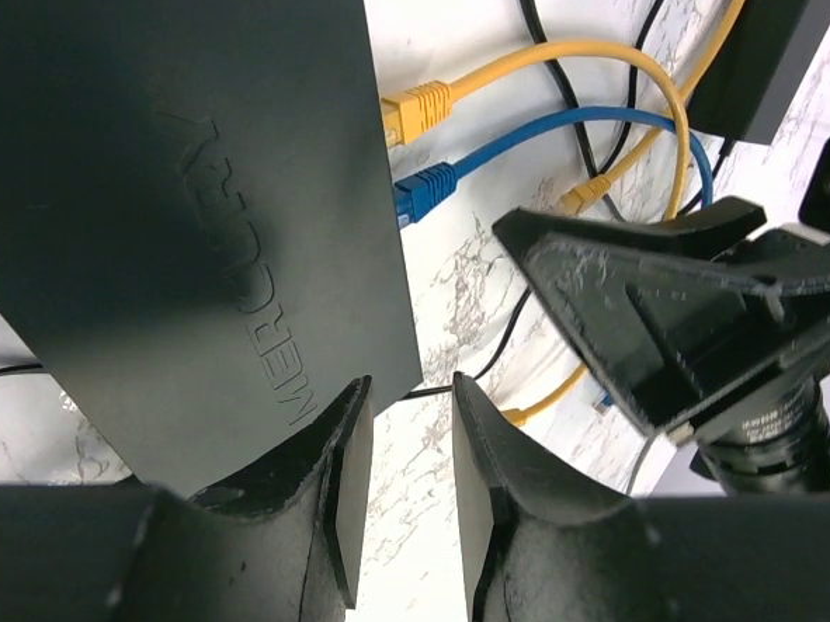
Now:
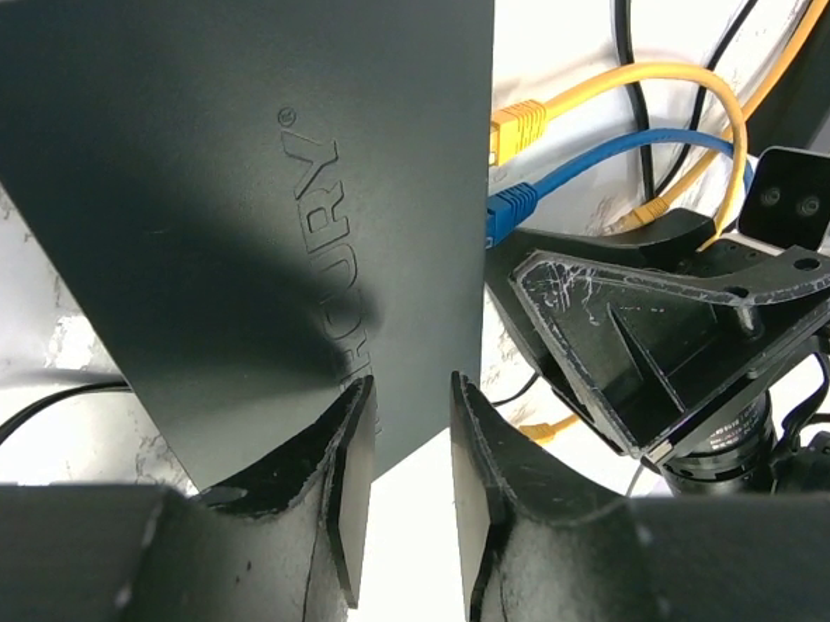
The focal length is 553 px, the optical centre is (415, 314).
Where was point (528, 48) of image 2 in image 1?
[431, 32]
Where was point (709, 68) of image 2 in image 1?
[636, 46]
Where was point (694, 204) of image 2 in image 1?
[645, 182]
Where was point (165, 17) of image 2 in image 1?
[9, 4]
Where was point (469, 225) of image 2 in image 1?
[375, 199]
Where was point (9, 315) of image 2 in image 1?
out of view
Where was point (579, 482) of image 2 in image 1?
on the gripper
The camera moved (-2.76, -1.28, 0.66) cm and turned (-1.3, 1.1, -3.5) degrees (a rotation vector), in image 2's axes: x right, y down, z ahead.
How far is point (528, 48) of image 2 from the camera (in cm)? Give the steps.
Same point in image 1: (431, 32)
Lens distortion: small
Corrected for the turn = (431, 32) rotated by (1.3, -1.1, 3.5) degrees = (438, 17)
Disparity in x = 438 - 528 = -90 px
Pixels from centre = 438 - 415 = 23 px
Depth = (focal length * move right - pixels from centre * move ahead) / disparity = (553 * (-2.76) - 23 * 0.66) / (-90) = (-1526.28 - 15.18) / (-90) = -1541.46 / (-90) = 17.1 cm
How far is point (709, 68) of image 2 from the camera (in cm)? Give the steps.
Same point in image 1: (636, 46)
Lens distortion: small
Corrected for the turn = (636, 46) rotated by (1.3, -1.1, 3.5) degrees = (642, 46)
Disparity in x = 642 - 709 = -67 px
Pixels from centre = 642 - 415 = 227 px
Depth = (focal length * move right - pixels from centre * move ahead) / disparity = (553 * (-2.76) - 227 * 0.66) / (-67) = (-1526.28 - 149.82) / (-67) = -1676.1 / (-67) = 25.0 cm
